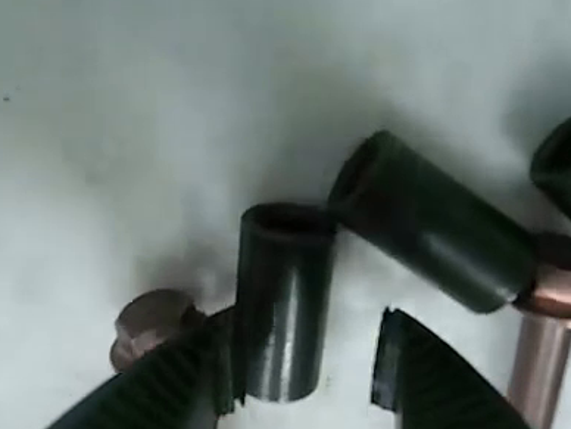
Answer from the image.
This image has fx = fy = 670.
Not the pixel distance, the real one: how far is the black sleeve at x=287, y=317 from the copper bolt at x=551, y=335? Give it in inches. 2.2 inches.
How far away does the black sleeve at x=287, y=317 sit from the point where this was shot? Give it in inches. 5.2 inches.
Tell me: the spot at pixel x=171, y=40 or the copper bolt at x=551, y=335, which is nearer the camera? The spot at pixel x=171, y=40.
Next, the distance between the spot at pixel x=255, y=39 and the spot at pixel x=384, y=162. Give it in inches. 1.3 inches.
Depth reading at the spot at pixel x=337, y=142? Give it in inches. 5.2 inches.
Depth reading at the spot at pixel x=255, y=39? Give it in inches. 4.8 inches.
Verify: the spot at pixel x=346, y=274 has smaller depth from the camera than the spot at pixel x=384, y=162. No.
